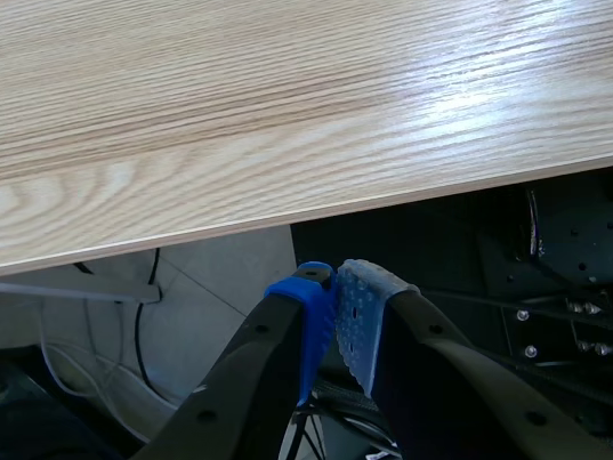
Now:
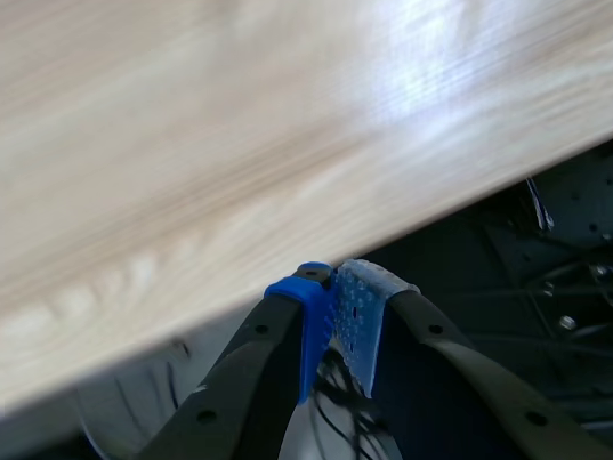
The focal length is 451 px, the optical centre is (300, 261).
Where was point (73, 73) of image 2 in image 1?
out of view
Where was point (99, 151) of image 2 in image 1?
[104, 47]
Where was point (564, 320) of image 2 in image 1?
[529, 349]
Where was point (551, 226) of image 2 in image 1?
[542, 254]
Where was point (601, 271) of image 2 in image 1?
[577, 309]
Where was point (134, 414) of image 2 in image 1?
[94, 344]
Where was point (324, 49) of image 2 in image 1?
[357, 0]
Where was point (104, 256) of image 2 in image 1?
[83, 154]
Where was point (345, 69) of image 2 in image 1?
[373, 25]
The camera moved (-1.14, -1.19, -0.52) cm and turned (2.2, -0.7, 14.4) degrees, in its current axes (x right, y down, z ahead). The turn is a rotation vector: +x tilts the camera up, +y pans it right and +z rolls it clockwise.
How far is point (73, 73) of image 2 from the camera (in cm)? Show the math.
Match in image 1: out of view, so can't triangulate
Estimated depth ≈ 21.1 cm
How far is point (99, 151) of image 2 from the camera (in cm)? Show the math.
Match in image 1: (104, 47)
Lens distortion: small
Without the rotation = (104, 47) rotated by (-2.2, 0.7, -14.4) degrees = (69, 122)
Parallax in x = 69 - 99 = -30 px
Pixels from centre = 69 - 300 = -231 px
Depth = (focal length * move right - pixels from centre * move ahead) / parallax = (451 * (-1.14) - (-231) * (-0.52)) / (-30) = (-514.14 - 120.12) / (-30) = -634.26 / (-30) = 21.1 cm
